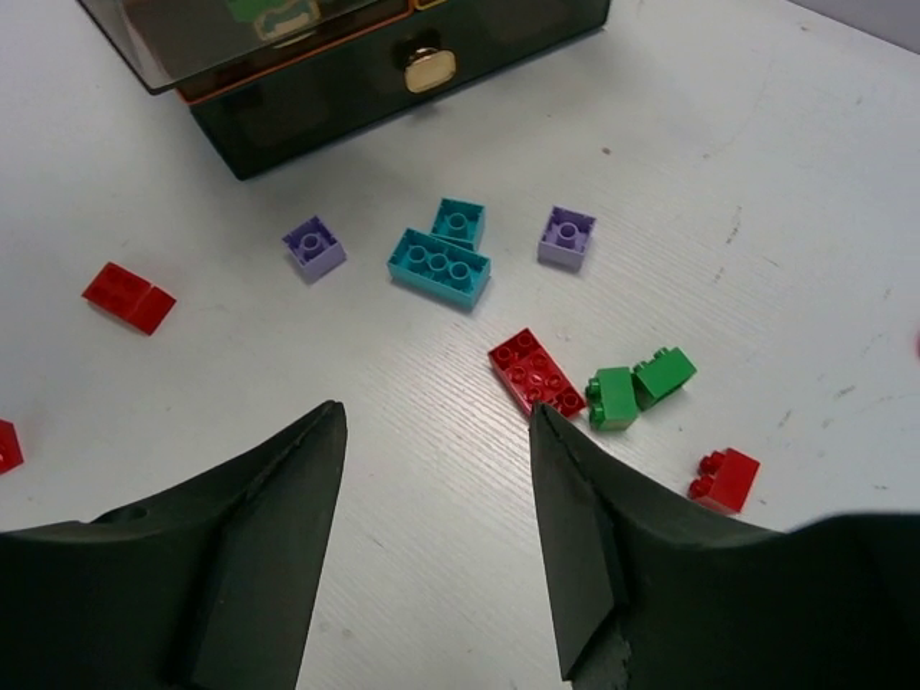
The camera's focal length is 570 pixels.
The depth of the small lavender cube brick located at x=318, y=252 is 39.7 centimeters.
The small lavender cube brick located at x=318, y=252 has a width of 3.2 centimeters.
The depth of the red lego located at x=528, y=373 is 35.3 centimeters.
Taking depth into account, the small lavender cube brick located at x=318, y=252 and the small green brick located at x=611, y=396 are 22.2 centimeters apart.
